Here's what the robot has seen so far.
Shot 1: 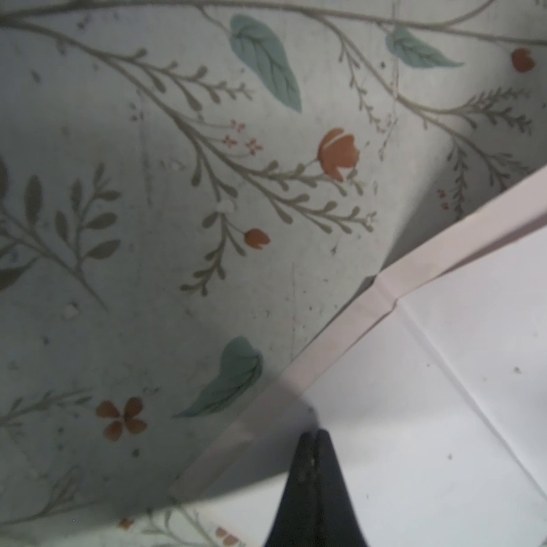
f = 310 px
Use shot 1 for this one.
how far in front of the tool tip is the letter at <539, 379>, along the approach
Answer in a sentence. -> The fingertips would come level with the letter at <539, 379> after a forward move of 0.8 centimetres.
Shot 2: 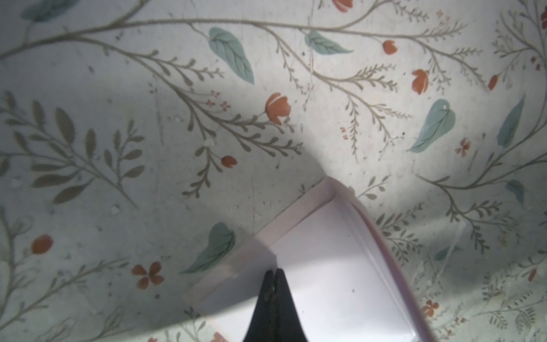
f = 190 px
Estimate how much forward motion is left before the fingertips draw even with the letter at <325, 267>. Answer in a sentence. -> Moving straight along its axis, the tool tip reaches the level of the letter at <325, 267> after 0.9 centimetres.
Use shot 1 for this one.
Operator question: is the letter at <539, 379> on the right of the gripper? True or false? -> True.
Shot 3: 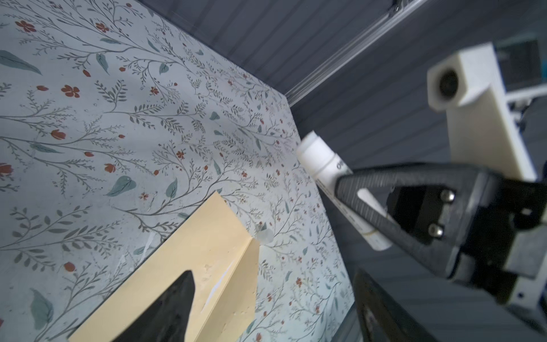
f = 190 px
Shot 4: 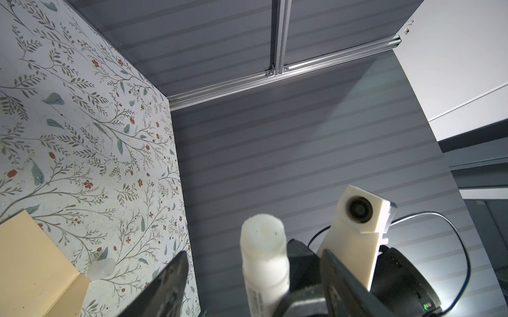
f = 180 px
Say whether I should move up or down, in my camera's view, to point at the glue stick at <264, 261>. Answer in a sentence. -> In the camera picture, the vertical way to aim at the glue stick at <264, 261> is up.
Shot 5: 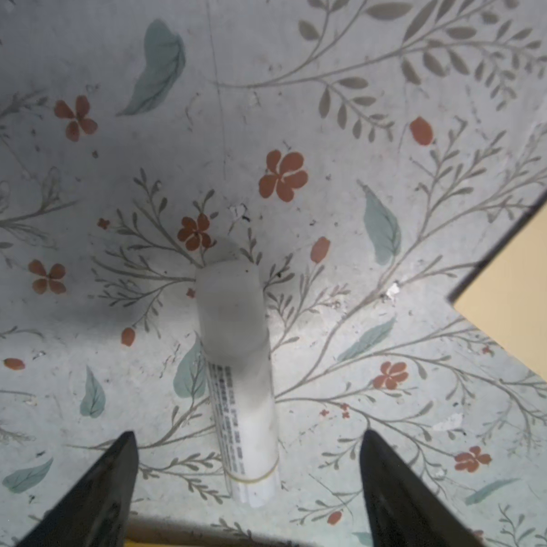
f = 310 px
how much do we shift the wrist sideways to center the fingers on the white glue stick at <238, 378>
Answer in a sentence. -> To line the gripper up with the white glue stick at <238, 378>, it needs to move 0.2 centimetres to the left.
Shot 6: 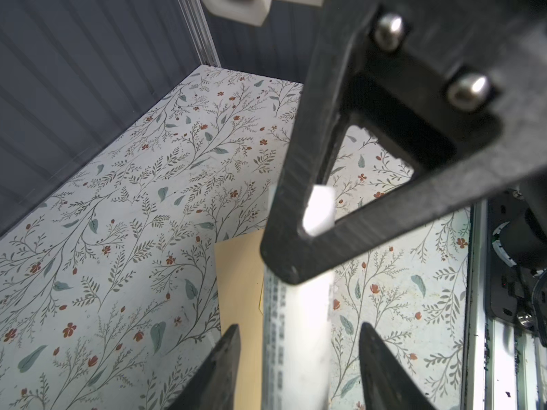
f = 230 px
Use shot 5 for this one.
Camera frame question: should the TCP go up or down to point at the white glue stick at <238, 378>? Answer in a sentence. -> Per the wrist feed, pointing the jaws at the white glue stick at <238, 378> needs a move up.
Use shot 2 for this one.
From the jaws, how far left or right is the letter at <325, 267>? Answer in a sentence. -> The off-center distance of the letter at <325, 267> from the gripper centerline is 2.9 centimetres to the right.
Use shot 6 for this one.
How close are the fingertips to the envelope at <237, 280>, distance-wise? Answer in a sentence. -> The gap between the jaw tips and the envelope at <237, 280> is about 25.0 centimetres.
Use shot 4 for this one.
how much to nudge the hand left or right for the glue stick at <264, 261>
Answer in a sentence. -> Lining my fingers up with the glue stick at <264, 261> takes a sideways move of 0.5 centimetres to the right.
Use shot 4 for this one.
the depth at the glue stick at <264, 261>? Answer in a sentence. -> The camera depth at the glue stick at <264, 261> is 8.1 centimetres.
